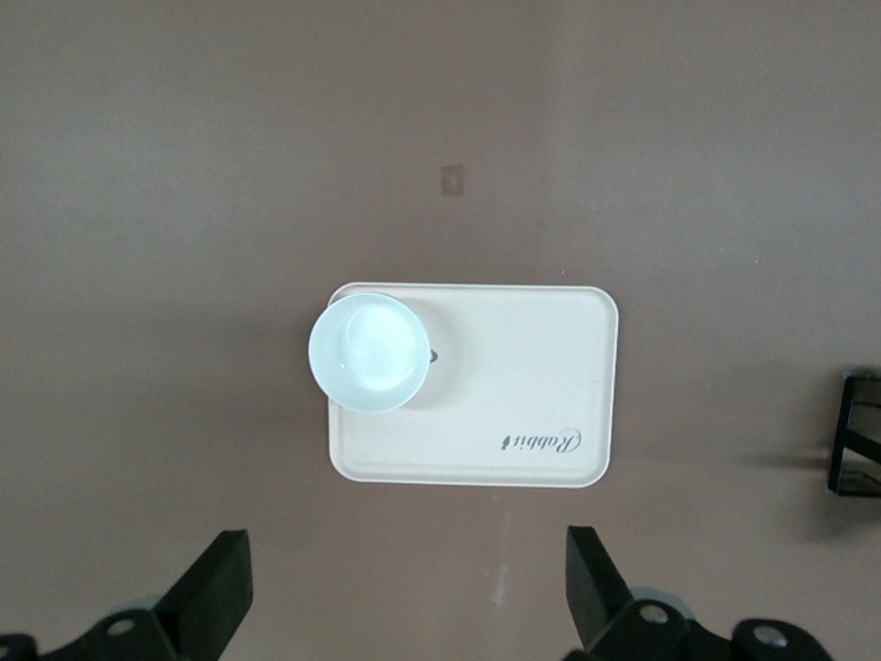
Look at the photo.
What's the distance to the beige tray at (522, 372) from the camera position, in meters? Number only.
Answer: 0.573
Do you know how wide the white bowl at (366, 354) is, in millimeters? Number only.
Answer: 120
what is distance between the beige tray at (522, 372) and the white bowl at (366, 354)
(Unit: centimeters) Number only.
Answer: 16.6
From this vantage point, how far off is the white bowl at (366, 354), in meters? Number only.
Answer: 0.560
